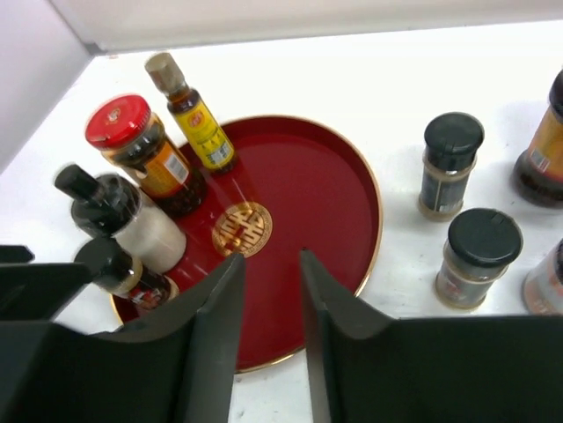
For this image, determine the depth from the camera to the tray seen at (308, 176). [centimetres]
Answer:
Its depth is about 40 centimetres.
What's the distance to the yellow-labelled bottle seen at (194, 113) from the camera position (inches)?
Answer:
That's 14 inches.
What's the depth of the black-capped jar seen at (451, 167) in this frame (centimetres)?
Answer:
Estimated at 27 centimetres.
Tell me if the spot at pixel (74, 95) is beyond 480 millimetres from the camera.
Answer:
yes
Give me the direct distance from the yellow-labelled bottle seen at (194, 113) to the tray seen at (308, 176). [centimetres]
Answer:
Roughly 14 centimetres in a straight line.
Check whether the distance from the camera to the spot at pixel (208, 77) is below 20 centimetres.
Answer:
no
